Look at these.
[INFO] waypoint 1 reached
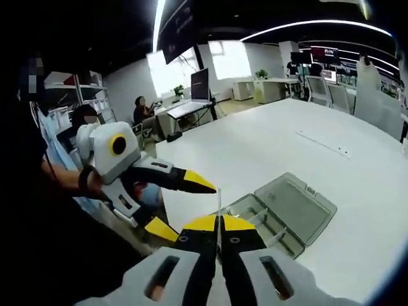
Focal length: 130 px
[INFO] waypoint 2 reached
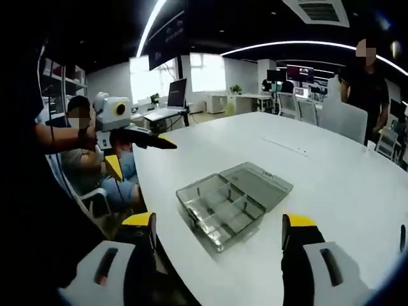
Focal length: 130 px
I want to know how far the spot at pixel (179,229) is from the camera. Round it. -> approximately 24cm
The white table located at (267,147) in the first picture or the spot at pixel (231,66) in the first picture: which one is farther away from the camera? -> the spot at pixel (231,66) in the first picture
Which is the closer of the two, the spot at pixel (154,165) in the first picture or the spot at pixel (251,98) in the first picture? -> the spot at pixel (154,165) in the first picture
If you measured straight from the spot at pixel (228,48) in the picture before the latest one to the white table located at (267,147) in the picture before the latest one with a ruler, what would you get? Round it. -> approximately 560cm
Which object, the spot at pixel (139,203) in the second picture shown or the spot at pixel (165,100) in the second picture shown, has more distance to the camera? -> the spot at pixel (165,100) in the second picture shown
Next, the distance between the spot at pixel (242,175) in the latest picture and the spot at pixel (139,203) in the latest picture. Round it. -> approximately 66cm
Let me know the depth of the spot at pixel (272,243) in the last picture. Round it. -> approximately 20cm
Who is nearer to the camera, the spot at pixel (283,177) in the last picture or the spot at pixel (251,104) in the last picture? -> the spot at pixel (283,177) in the last picture
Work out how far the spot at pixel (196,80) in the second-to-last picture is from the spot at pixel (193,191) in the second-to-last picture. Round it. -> approximately 100cm
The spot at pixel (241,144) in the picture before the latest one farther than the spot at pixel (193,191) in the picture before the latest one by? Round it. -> approximately 37cm
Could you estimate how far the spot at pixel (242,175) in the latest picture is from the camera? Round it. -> approximately 36cm
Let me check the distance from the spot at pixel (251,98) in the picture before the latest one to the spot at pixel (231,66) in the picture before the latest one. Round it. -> approximately 155cm
